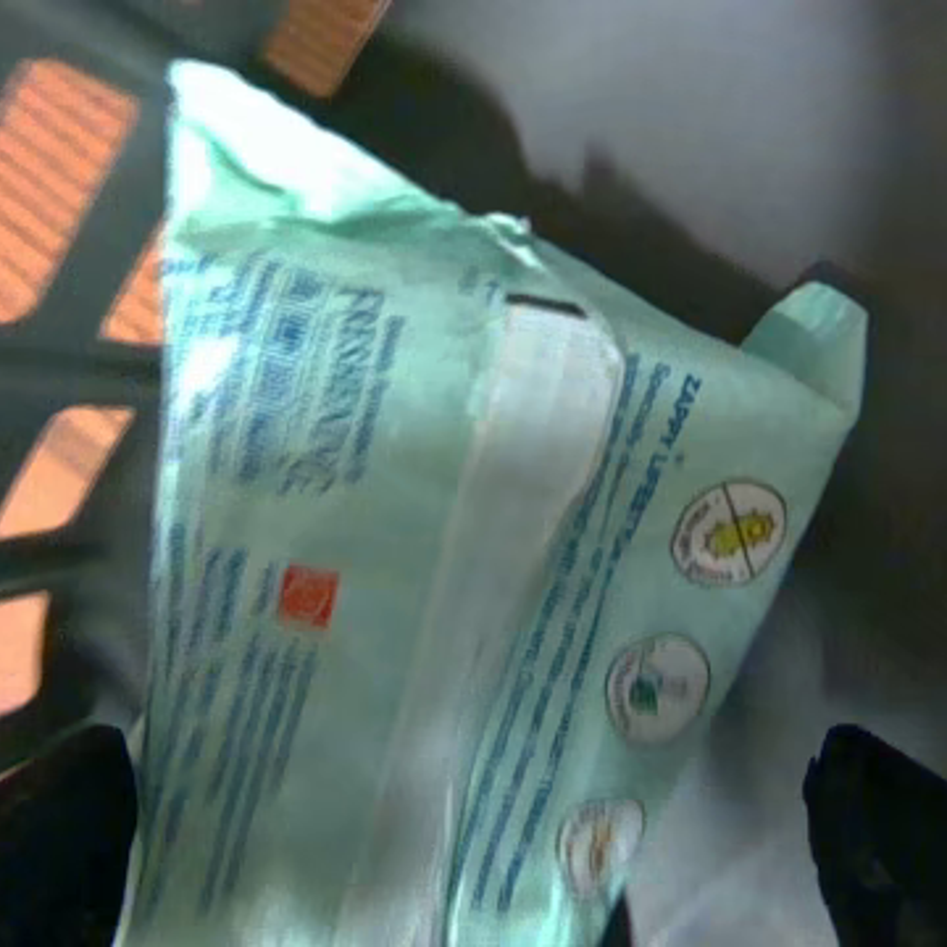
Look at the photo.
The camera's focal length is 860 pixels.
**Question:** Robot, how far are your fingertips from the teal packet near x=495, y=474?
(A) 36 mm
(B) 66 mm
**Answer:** A

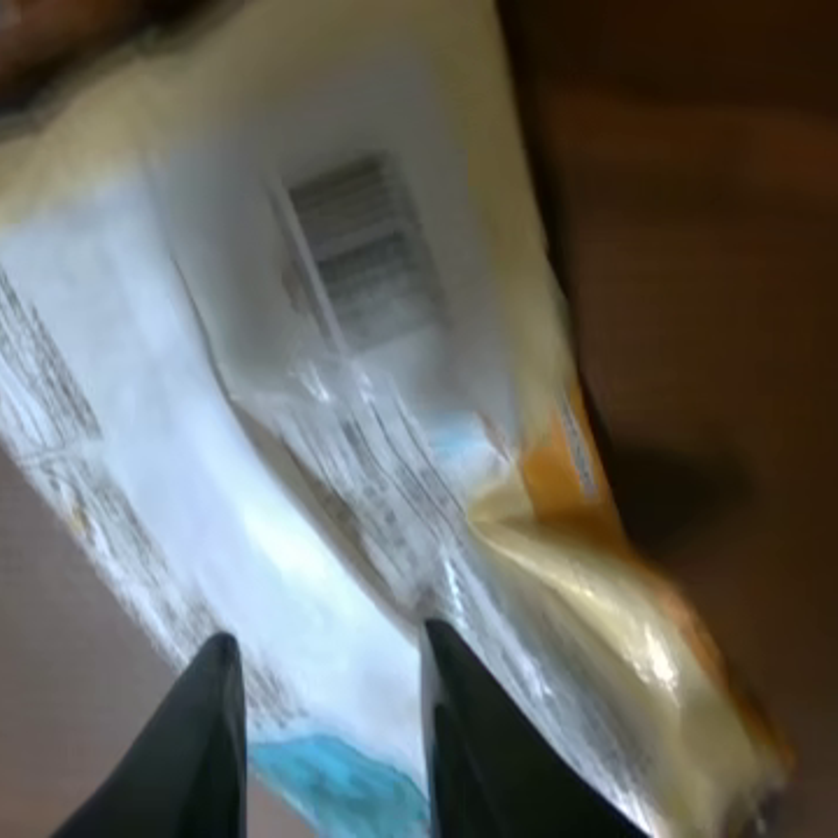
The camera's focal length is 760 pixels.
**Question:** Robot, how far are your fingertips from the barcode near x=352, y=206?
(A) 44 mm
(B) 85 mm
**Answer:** B

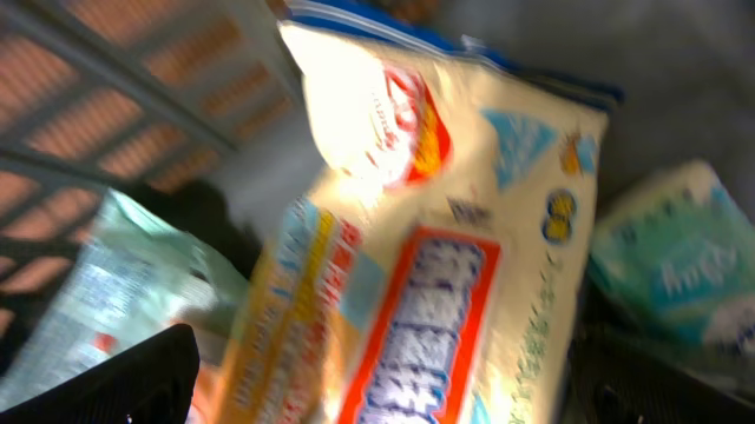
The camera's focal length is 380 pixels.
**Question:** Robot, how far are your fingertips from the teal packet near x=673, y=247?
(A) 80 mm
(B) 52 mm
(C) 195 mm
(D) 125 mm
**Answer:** D

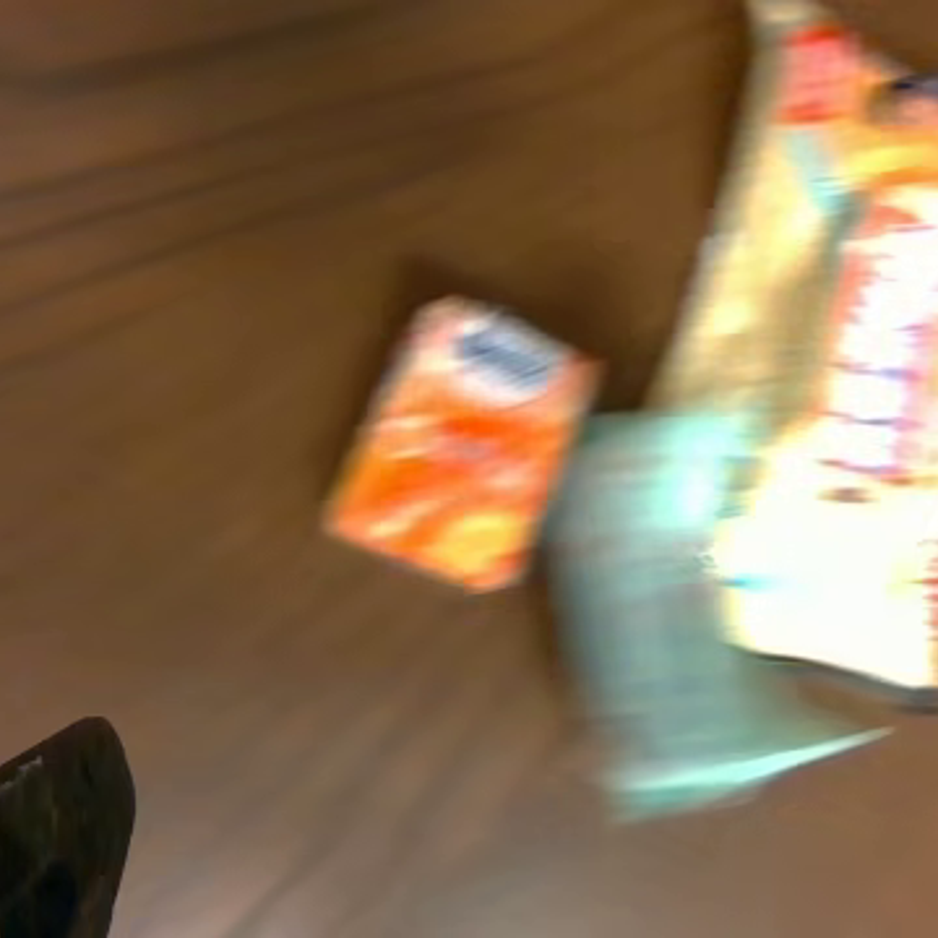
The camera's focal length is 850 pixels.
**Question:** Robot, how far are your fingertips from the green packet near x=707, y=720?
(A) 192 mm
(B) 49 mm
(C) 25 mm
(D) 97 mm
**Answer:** A

